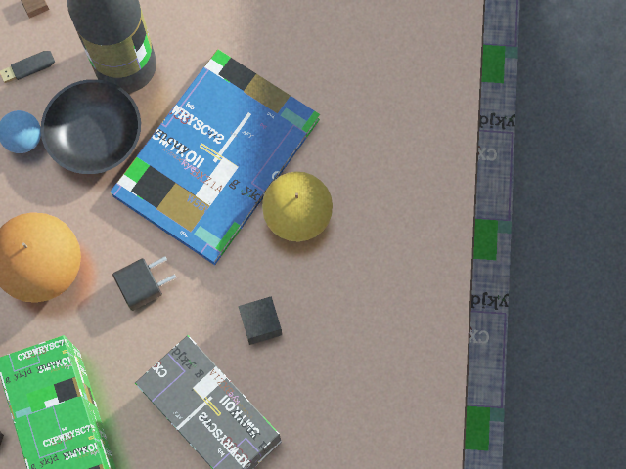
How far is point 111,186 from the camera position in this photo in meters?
1.22

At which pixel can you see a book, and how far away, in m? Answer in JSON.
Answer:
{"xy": [215, 156], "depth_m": 1.213}

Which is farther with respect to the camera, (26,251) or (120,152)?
(120,152)

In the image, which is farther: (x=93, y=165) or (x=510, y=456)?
(x=510, y=456)

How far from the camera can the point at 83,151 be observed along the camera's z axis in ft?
4.02

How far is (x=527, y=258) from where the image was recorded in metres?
1.66

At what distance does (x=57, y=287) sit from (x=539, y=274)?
0.64m

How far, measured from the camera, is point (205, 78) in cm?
123.3

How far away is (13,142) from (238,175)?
208 mm

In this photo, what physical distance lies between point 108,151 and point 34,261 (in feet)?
0.49

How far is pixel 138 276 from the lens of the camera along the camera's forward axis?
1.17m

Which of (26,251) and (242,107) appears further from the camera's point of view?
(242,107)

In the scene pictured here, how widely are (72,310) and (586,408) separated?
18.92 inches

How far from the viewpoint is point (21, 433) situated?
1.08 m

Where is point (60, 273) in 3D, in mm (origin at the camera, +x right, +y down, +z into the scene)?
(-220, 34, 1140)

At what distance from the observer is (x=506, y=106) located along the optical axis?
6.182ft

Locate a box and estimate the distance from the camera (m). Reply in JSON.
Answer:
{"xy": [208, 408], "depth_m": 1.096}

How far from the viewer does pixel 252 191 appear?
1205 mm

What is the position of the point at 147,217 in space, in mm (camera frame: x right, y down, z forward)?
(-154, -16, 1212)
